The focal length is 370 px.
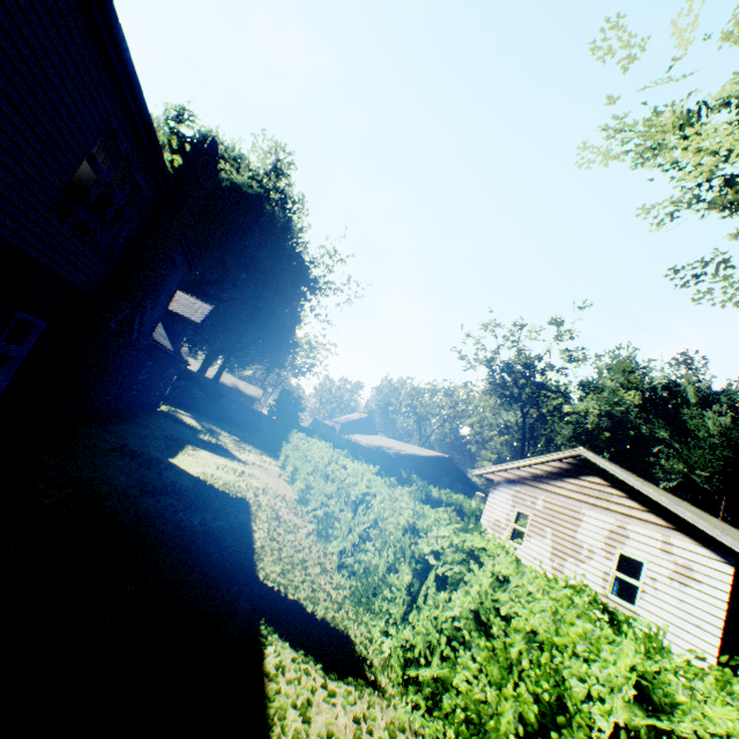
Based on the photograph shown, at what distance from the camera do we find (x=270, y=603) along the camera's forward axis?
20.2 ft

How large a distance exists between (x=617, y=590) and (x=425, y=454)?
20.3m

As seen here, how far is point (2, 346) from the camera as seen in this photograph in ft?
23.6

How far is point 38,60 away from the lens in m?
4.87

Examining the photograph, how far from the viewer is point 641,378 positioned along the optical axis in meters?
61.9

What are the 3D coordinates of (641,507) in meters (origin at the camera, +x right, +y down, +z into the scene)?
(9.35, 4.74, 12.70)

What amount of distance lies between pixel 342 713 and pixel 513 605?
7.97 feet

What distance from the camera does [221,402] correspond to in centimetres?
3691

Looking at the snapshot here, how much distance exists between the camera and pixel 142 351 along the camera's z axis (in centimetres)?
1441

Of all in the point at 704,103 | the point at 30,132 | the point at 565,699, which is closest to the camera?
the point at 565,699

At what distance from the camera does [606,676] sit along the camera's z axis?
3363mm

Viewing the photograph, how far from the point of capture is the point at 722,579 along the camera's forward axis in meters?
10.1

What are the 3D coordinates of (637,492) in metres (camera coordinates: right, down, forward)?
(9.46, 4.33, 13.02)

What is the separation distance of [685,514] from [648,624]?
8908 millimetres

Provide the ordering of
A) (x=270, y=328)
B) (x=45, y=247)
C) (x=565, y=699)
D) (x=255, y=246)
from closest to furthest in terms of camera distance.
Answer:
(x=565, y=699) < (x=45, y=247) < (x=255, y=246) < (x=270, y=328)

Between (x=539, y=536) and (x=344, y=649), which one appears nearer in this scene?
(x=344, y=649)

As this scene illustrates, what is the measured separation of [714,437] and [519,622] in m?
71.5

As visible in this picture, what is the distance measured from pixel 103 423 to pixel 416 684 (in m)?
12.8

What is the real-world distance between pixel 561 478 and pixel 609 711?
1451 centimetres

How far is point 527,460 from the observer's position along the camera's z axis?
57.1ft

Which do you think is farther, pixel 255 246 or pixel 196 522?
pixel 255 246

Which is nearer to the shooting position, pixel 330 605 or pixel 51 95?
pixel 51 95

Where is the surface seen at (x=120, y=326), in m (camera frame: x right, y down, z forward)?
(-6.68, -1.16, 9.91)
